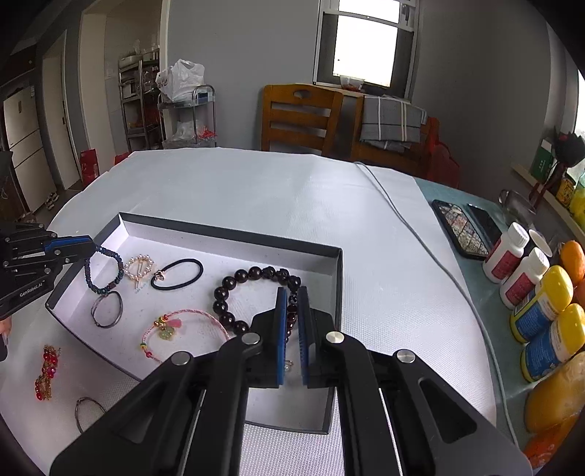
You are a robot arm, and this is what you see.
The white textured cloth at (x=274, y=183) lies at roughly 40 cm from the camera.
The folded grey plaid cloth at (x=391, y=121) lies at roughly 87 cm from the camera.
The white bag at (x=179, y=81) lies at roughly 80 cm from the camera.
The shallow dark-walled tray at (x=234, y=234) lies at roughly 23 cm from the camera.
